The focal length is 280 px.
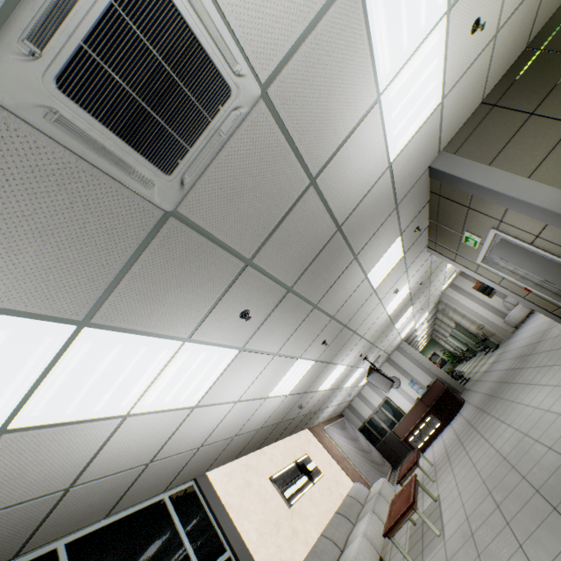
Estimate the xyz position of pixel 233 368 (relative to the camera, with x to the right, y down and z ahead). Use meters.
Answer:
(-0.64, 1.20, 3.82)

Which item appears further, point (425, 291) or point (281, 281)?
point (425, 291)

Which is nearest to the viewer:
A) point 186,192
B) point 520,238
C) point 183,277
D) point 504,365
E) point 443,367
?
point 186,192

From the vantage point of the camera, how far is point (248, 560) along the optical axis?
15.2ft

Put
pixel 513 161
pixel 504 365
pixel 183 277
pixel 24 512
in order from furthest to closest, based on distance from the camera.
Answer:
pixel 504 365, pixel 513 161, pixel 24 512, pixel 183 277

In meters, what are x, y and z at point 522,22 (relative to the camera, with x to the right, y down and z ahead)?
(3.19, -3.40, 3.70)

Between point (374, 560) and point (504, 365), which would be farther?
point (504, 365)

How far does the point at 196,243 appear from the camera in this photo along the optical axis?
2.21 metres

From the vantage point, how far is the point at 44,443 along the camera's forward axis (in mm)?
2336

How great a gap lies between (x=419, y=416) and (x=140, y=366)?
11.2m

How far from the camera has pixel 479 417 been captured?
7.43 meters

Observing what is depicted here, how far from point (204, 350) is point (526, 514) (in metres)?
3.92

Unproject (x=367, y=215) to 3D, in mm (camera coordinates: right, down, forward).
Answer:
(1207, -904, 3881)

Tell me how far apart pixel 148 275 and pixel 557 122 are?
5.38 meters

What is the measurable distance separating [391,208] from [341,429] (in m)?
11.2

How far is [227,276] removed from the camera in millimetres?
2674

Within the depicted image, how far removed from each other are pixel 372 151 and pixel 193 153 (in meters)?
2.17

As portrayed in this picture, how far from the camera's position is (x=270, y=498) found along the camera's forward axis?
6.21m

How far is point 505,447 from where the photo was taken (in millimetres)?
4715

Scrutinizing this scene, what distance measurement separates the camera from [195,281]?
2.43m

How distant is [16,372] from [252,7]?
2646mm

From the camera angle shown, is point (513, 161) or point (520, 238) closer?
point (513, 161)

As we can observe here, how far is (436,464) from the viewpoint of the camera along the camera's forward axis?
7699 mm
